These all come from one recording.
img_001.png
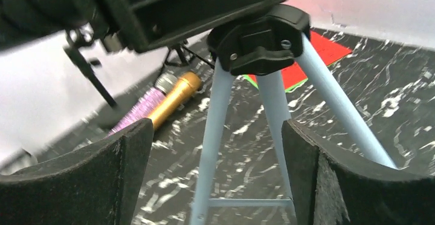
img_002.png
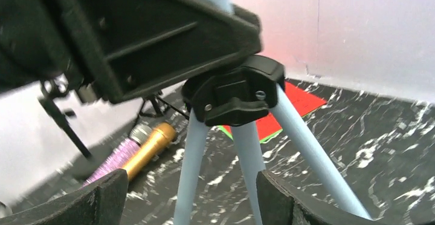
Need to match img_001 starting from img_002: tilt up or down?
down
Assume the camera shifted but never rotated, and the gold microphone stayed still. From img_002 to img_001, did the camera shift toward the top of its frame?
no
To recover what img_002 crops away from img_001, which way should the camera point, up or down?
down
